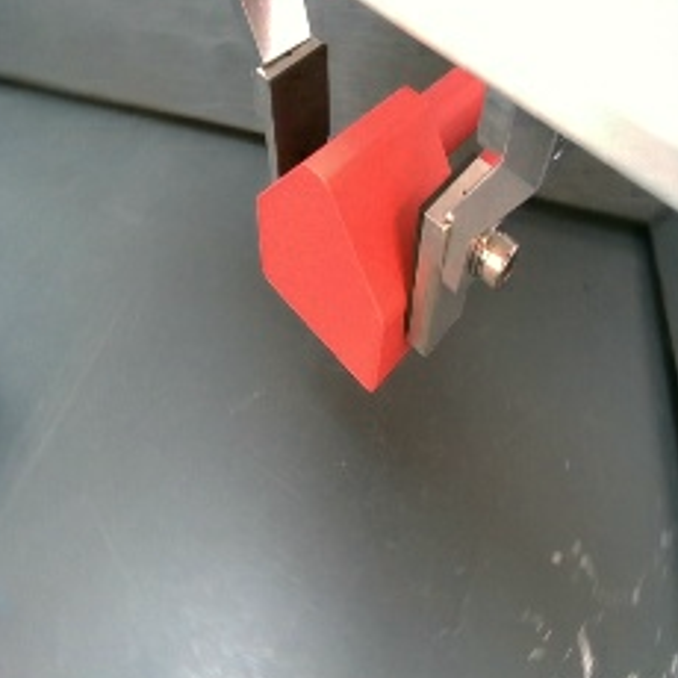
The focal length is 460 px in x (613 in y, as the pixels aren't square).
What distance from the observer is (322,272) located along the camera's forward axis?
12.8 centimetres

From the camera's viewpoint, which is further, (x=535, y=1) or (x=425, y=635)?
(x=425, y=635)

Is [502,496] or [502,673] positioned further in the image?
[502,496]

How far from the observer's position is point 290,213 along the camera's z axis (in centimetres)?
12.8

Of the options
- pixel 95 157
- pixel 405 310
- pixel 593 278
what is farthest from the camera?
pixel 95 157

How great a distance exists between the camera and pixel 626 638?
0.502 ft

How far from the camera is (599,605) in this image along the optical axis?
0.16 metres

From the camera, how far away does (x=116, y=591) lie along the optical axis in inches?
6.16

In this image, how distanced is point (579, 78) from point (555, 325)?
175 mm

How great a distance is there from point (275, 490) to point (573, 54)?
0.481ft

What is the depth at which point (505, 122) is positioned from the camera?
0.10 m

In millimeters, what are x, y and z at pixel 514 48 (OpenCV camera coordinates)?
(26, -32, 67)

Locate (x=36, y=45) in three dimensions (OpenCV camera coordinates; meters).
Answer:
(-0.200, -0.146, 0.301)

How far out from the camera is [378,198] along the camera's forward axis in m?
0.12

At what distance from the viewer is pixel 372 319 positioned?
4.72 inches

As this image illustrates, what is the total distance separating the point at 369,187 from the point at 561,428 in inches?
5.06

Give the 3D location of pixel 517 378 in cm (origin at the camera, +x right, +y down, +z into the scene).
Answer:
(7.9, 1.3, 20.4)

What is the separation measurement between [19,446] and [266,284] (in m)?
0.12

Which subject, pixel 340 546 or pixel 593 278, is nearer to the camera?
pixel 340 546

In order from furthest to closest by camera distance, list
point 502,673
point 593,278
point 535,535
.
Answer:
1. point 593,278
2. point 535,535
3. point 502,673

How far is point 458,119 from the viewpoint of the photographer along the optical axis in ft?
0.46

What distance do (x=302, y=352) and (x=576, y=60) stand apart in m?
0.16

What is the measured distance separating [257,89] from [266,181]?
0.14 metres
